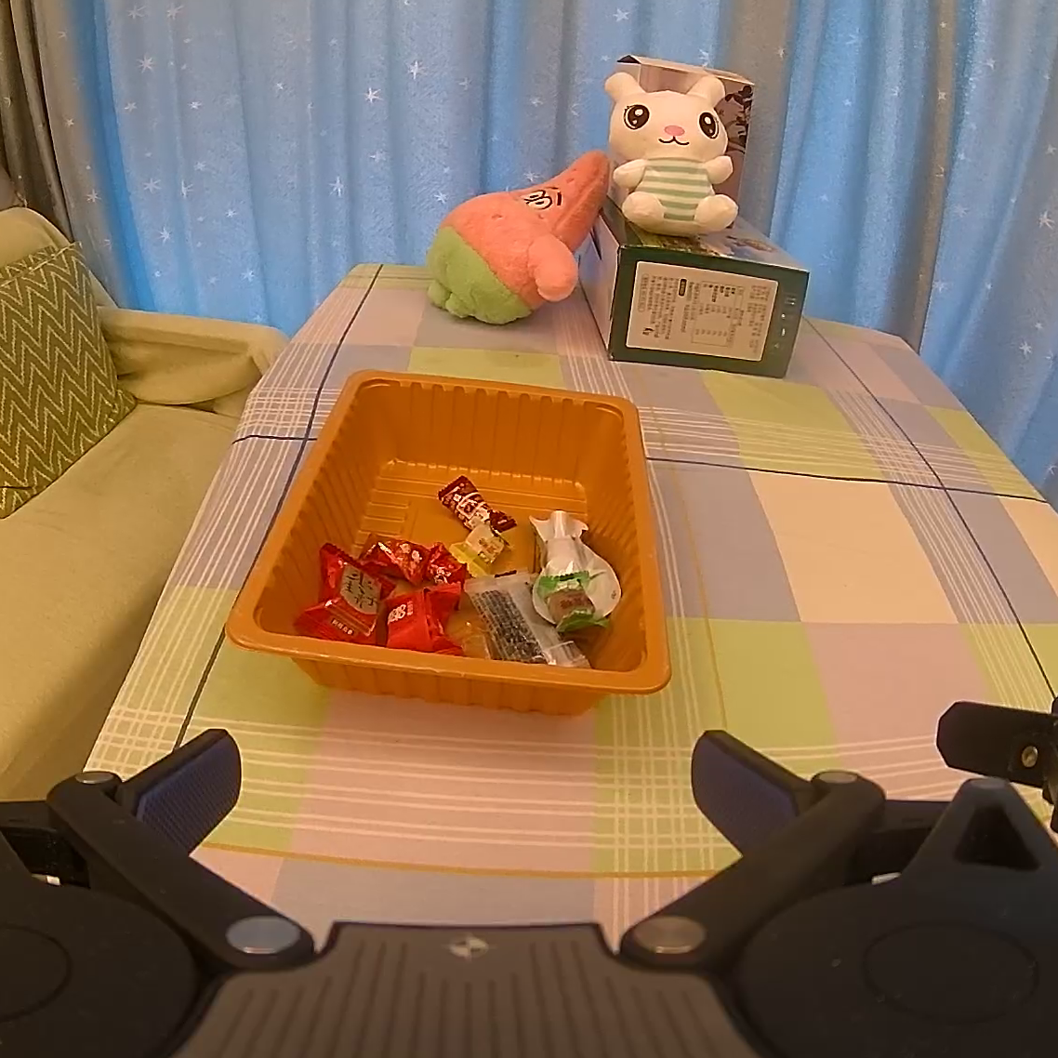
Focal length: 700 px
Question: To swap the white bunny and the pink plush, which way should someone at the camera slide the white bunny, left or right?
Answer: left

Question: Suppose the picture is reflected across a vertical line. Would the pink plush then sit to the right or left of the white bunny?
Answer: right

